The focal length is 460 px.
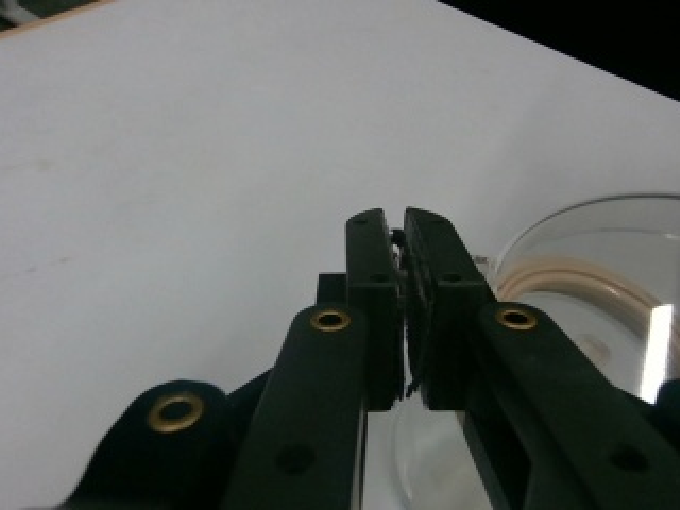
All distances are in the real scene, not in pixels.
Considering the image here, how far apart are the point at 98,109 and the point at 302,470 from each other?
1.028 ft

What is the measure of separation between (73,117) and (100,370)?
6.91 inches

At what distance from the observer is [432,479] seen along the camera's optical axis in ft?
0.624

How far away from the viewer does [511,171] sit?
0.333 m

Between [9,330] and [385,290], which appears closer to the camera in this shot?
[385,290]

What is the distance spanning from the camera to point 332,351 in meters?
0.068

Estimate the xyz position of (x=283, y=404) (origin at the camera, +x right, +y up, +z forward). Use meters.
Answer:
(-0.007, -0.019, 0.059)

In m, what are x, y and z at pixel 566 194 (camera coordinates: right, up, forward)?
(0.164, 0.044, 0.325)

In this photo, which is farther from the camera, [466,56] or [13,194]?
[466,56]

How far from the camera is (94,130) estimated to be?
0.287 meters

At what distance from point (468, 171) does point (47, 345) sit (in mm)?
268

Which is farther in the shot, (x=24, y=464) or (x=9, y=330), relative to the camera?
(x=9, y=330)

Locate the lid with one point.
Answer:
(655,277)

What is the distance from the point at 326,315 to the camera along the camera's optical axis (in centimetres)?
7.8

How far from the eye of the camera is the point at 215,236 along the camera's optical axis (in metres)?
0.251

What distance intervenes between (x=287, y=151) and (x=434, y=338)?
0.243 m

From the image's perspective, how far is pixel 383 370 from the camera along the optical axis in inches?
3.29

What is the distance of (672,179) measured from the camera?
0.359 m
